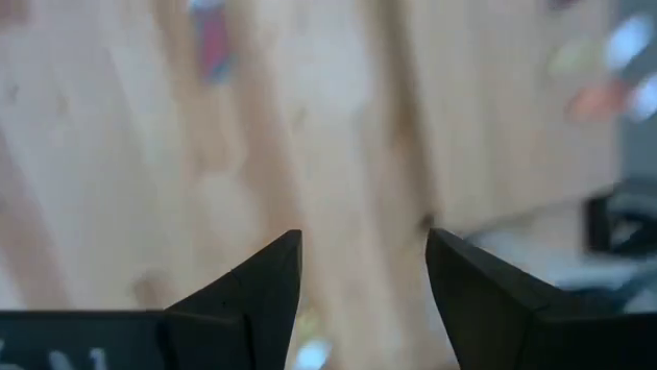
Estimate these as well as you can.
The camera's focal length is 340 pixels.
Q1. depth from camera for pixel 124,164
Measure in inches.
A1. 11 inches

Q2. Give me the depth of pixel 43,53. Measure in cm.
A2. 27 centimetres

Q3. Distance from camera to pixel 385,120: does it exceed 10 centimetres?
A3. yes

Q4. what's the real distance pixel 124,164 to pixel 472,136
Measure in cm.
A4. 31 centimetres

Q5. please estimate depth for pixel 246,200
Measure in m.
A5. 0.32 metres

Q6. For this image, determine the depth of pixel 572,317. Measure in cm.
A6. 5 centimetres

